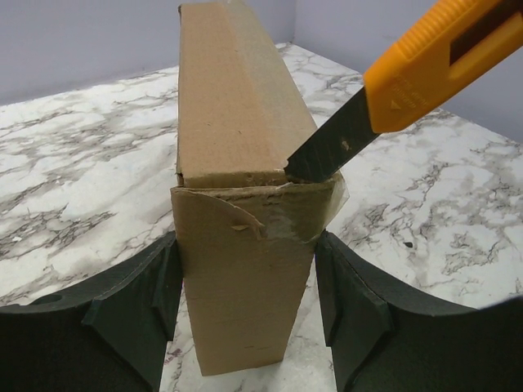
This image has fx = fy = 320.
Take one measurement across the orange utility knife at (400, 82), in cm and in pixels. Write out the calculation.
Real size ≈ 2.1 cm
Edges: (381, 56), (424, 114)
Size in the image = √((424 − 381)² + (114 − 56)²) = 72 px
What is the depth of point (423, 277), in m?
0.31
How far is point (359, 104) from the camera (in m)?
0.10
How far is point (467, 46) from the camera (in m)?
0.08
